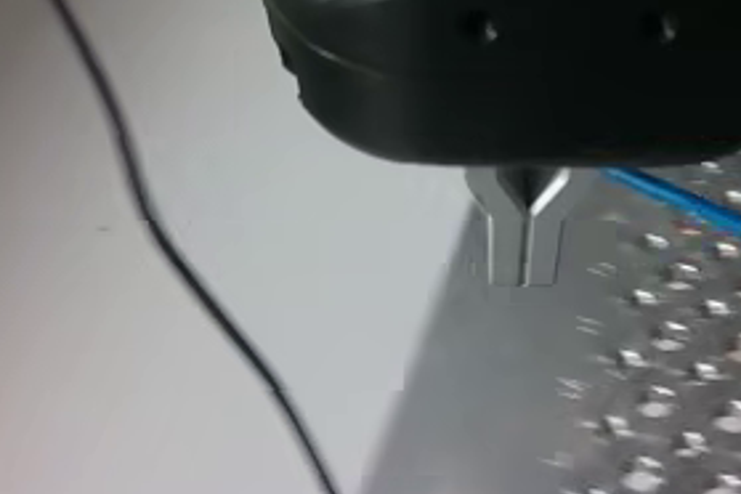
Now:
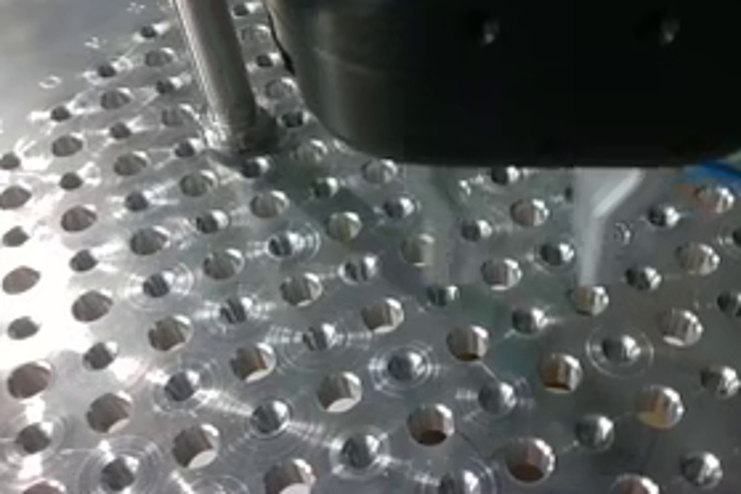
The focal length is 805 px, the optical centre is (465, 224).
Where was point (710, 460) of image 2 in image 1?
out of view
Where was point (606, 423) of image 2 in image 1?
out of view
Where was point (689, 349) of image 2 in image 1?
out of view
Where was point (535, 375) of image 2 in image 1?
out of view
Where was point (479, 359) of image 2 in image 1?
out of view
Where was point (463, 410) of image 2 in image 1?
out of view
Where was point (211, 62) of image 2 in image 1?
out of view
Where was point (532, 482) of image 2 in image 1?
out of view
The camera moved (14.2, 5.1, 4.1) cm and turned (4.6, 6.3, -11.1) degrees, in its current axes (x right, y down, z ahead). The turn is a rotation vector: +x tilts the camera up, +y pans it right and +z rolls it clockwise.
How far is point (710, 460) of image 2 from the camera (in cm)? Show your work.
In image 1: out of view, so can't triangulate
Estimated depth ~ 15.1 cm
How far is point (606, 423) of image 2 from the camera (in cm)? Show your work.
In image 1: out of view, so can't triangulate
Estimated depth ~ 15.7 cm
